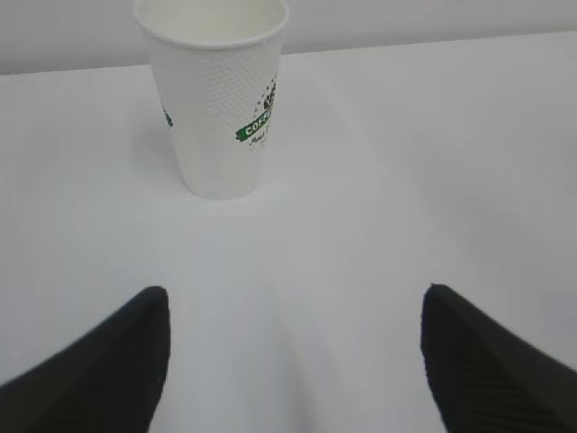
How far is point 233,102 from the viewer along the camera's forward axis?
0.797 feet

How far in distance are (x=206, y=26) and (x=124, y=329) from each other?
0.787 ft

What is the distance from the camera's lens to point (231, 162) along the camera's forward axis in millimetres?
279

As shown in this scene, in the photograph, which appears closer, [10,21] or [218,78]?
[218,78]

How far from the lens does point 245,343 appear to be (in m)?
0.23

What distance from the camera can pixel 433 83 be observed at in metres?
0.45

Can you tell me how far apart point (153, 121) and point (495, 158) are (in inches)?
11.07

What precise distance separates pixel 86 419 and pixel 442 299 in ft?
0.25

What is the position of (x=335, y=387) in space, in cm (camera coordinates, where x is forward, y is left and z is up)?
(21.6, -2.3, -9.0)

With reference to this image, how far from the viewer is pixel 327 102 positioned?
1.343ft

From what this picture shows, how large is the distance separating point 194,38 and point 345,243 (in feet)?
0.54

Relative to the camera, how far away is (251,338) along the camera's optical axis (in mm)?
232

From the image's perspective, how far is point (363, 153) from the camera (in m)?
0.36

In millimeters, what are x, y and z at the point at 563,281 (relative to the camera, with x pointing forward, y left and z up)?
(274, -168, -49)

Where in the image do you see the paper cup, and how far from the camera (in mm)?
(221, 109), 245 mm

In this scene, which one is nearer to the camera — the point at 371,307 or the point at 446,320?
the point at 446,320

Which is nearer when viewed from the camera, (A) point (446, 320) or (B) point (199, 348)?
(A) point (446, 320)

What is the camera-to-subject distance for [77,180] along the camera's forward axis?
30.9cm
